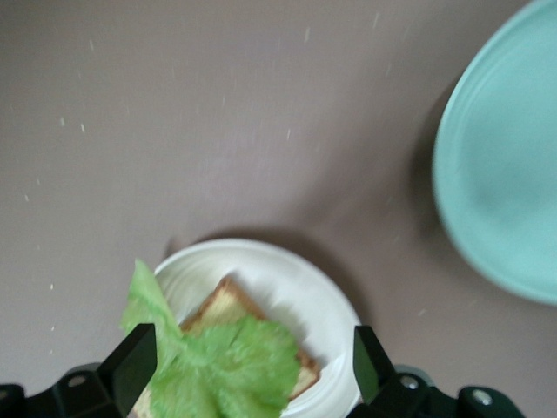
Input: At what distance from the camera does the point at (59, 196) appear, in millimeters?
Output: I'd estimate 301 mm.
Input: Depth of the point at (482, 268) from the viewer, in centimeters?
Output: Looks like 22.4 cm.
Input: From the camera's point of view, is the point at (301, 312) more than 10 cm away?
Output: Yes.
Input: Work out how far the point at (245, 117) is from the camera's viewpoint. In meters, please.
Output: Roughly 0.255 m.
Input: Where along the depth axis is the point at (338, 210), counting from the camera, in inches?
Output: Close to 10.2 in.
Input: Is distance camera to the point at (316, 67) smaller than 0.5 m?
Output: Yes.
